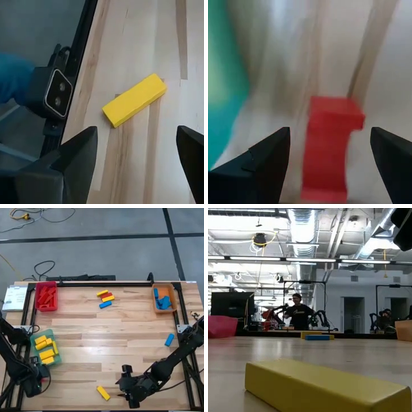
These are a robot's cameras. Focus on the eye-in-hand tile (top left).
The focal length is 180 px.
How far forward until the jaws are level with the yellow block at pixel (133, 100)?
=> around 99 mm
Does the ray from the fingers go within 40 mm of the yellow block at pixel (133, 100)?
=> yes
